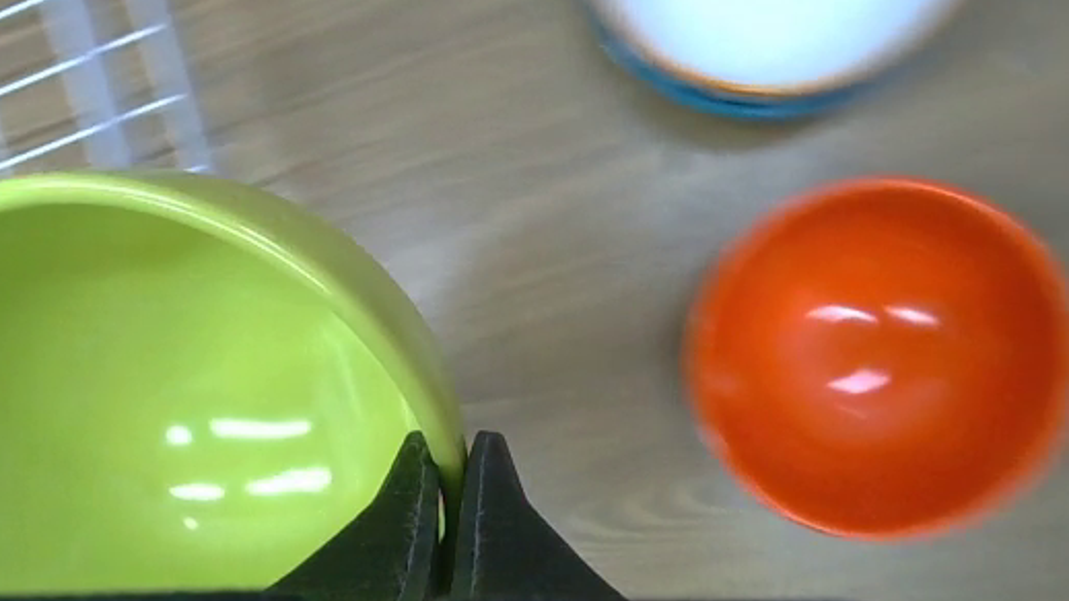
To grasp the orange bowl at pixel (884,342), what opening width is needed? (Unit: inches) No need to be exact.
4 inches
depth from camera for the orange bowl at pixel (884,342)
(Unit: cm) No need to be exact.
27 centimetres
